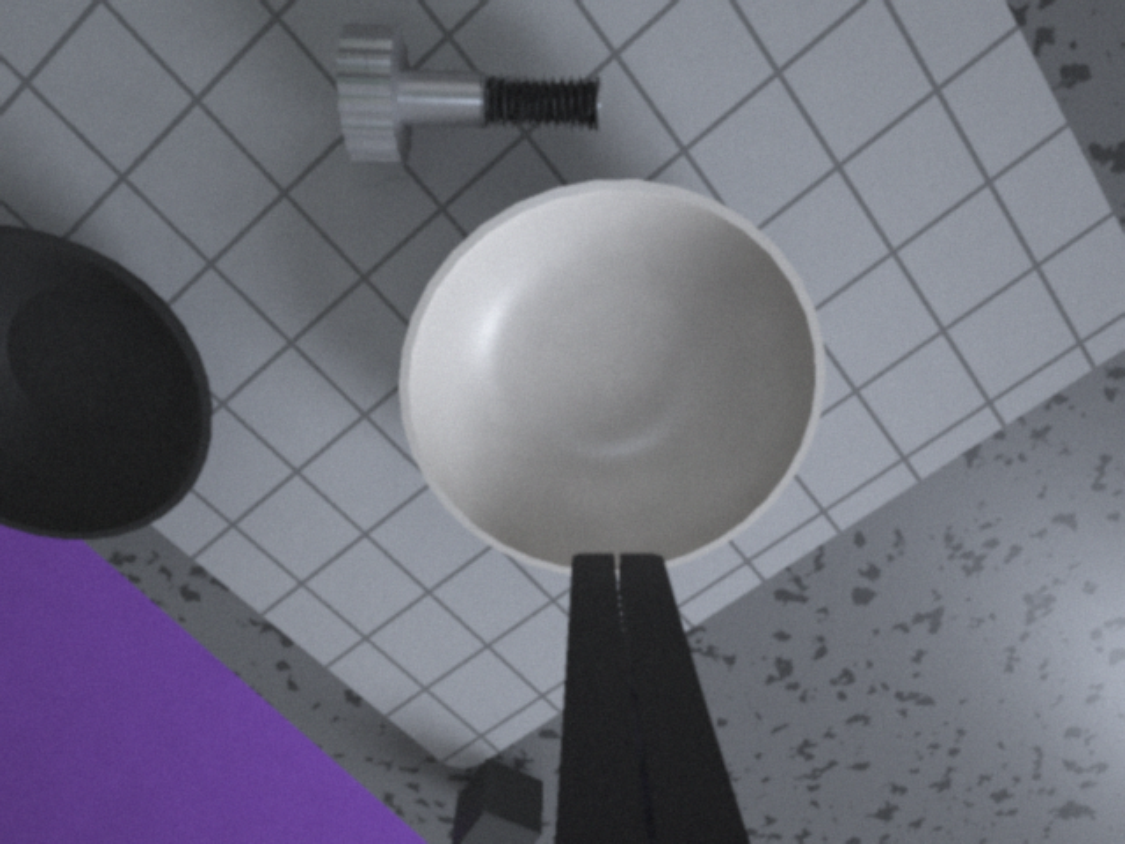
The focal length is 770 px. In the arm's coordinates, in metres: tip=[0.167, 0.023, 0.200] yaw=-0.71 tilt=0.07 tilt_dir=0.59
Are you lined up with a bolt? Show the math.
Bolt: at (438, 97)
Going straight down, the gripper lands at: (577, 312)
Gap right in the picture ≈ -0.042 m
Gap up in the picture ≈ 0.070 m
Picture right, in the arm's axes = (cos(yaw), sin(yaw)) = (cos(-0.71), sin(-0.71)) = (0.758, -0.652)
Picture up, in the arm's axes = (-sin(yaw), cos(yaw)) = (0.652, 0.758)
Move = gap right × picture right + gap up × picture up = -0.042 × (0.758, -0.652) + 0.070 × (0.652, 0.758) = (0.014, 0.080) m
Target = tip + move = (0.167, 0.023) + (0.014, 0.080) = (0.181, 0.103) m
Length of the move = √(0.014² + 0.080²) = 0.081 m
Lined up (within 0.02 m)? 0.081 ≥ 0.02, so no
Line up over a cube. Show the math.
Cube: at (500, 807)
Going straight down, the gripper lands at: (577, 312)
Gap right in the picture ≈ -0.032 m
Gap up in the picture ≈ -0.219 m
Picture right, in the arm's axes = (cos(yaw), sin(yaw)) = (cos(-0.71), sin(-0.71)) = (0.758, -0.652)
Picture up, in the arm's axes = (-sin(yaw), cos(yaw)) = (0.652, 0.758)
Move = gap right × picture right + gap up × picture up = -0.032 × (0.758, -0.652) + (-0.219) × (0.652, 0.758) = (-0.167, -0.145) m
Target = tip + move = (0.167, 0.023) + (-0.167, -0.145) = (0.000, -0.122) m
Length of the move = √((-0.167)² + (-0.145)²) = 0.221 m
Lined up before the move (within 0.02 m)? 0.221 ≥ 0.02, so no
